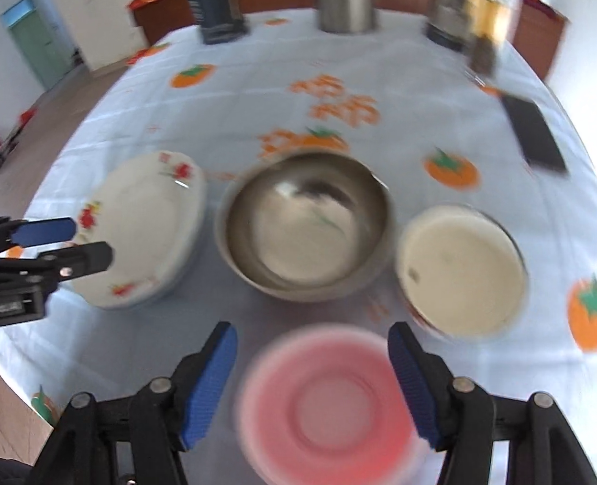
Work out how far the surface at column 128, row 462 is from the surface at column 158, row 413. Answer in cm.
23.3 centimeters

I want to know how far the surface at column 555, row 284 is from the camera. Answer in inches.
8.0 inches

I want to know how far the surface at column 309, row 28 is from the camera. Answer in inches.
20.1 inches

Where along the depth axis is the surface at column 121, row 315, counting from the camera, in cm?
25.3 centimeters

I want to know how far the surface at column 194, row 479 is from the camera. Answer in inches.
6.7 inches

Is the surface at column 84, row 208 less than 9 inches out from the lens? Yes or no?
No

